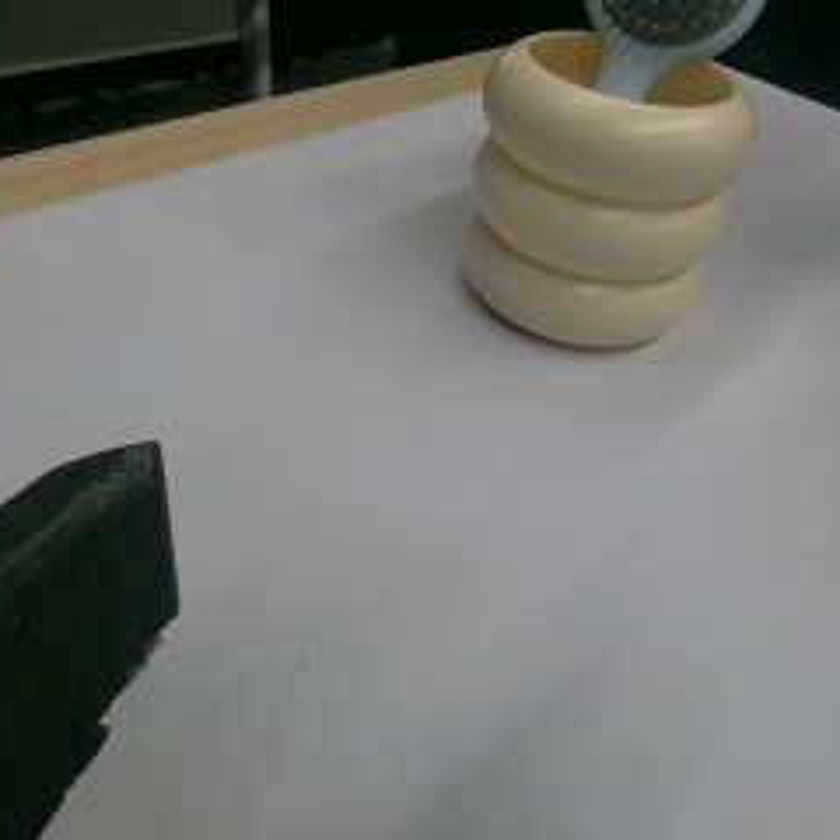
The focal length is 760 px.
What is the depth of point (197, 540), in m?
0.223
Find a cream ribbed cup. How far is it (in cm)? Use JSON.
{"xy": [607, 169], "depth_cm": 25.9}
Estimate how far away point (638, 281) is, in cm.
29.1
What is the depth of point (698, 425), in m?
0.294
